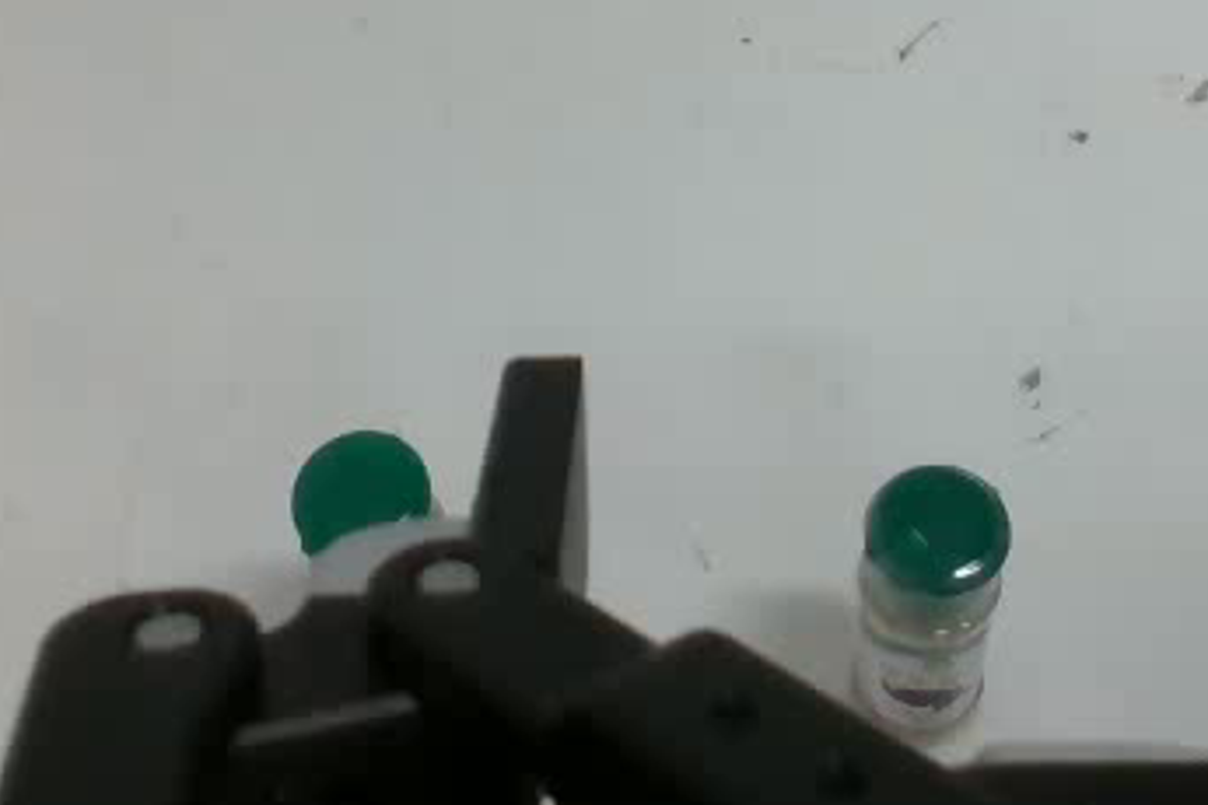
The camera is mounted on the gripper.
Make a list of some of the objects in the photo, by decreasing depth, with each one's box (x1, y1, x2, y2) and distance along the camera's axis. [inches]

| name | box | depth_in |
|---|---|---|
| small bottle with green cap | [291, 430, 466, 595] | 21.6 |
| small bottle with green cap | [854, 466, 1012, 732] | 20.9 |

